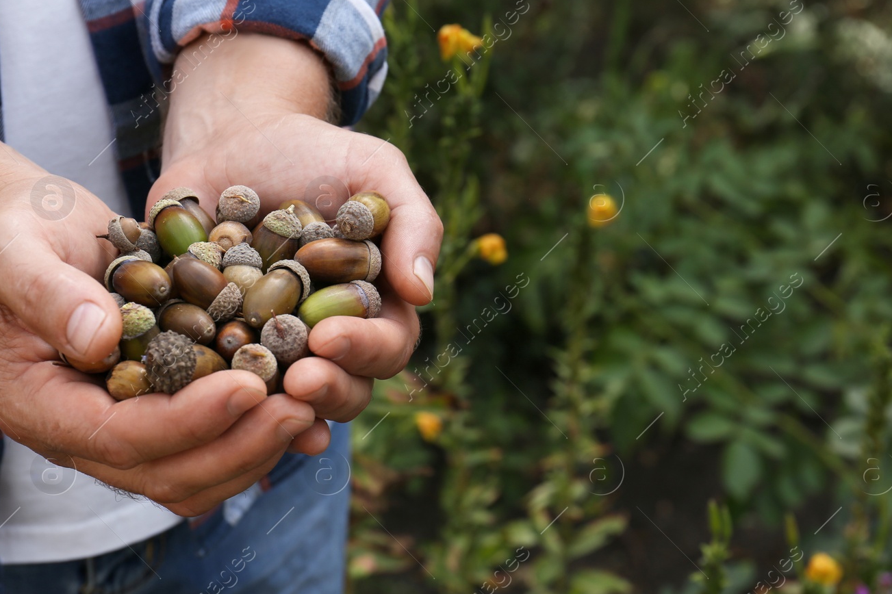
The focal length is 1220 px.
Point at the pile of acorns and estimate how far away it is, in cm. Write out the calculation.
Location: (234, 285)
Opposite edges: (66, 359), (387, 222)
Apparent size = √((387 − 66)² + (359 − 222)²) = 349 px
Actual size ≈ 12.1 cm
Depth = focal length × actual size ÷ apparent size = 1220 × 12.1 ÷ 349 = 42.3 cm
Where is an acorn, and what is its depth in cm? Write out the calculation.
Location: (341, 260)
Opposite edges: (294, 257), (380, 262)
Apparent size = √((380 − 294)² + (262 − 257)²) = 86 px
Actual size ≈ 3.0 cm
Depth = focal length × actual size ÷ apparent size = 1220 × 3.0 ÷ 86 = 42.6 cm
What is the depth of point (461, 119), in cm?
52.4
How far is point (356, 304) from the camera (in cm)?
41.7
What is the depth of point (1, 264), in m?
0.365
